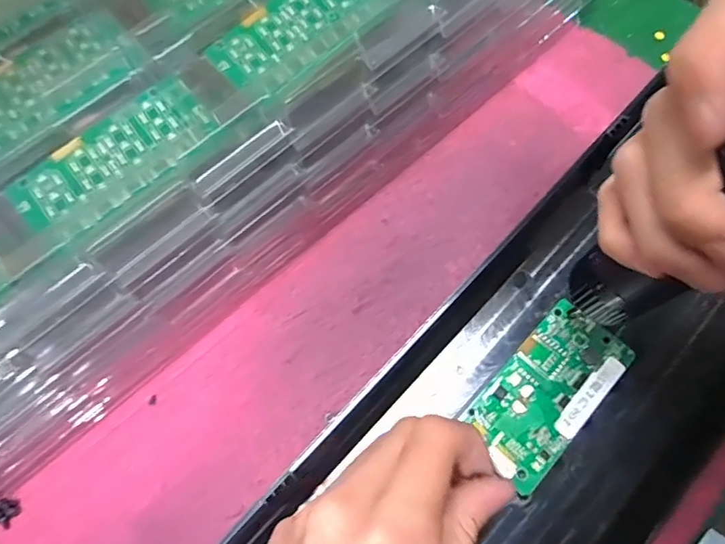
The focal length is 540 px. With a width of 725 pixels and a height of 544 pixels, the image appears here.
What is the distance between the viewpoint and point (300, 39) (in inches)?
11.16

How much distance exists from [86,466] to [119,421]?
2.5 centimetres

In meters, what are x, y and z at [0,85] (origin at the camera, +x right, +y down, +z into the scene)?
(-0.182, -0.094, 0.290)

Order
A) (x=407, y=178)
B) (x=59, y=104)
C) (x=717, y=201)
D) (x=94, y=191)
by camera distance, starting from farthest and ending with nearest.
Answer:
(x=407, y=178) → (x=59, y=104) → (x=94, y=191) → (x=717, y=201)

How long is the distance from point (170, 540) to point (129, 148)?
19.0 centimetres

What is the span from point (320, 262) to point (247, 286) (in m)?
0.044

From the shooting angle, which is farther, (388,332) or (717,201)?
(388,332)

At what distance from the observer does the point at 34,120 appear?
28.5cm

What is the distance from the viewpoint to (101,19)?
300 mm

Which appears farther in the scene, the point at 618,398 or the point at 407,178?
the point at 407,178

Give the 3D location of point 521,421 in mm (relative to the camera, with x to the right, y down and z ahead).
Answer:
(80, 75, 265)

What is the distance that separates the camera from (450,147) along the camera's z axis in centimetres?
34.5

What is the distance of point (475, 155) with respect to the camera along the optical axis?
0.340 metres

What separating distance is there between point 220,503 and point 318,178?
0.173 m

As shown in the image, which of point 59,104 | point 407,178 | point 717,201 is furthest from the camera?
point 407,178

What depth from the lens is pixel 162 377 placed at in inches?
12.10

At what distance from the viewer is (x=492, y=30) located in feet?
1.037

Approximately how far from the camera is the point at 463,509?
0.660 ft

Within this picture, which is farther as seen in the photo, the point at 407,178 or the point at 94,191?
the point at 407,178

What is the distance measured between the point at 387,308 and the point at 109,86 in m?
0.185

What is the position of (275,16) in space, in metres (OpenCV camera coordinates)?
(-0.045, -0.134, 0.288)

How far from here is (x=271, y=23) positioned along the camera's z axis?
28.7 centimetres

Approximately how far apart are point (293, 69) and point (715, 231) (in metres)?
0.214
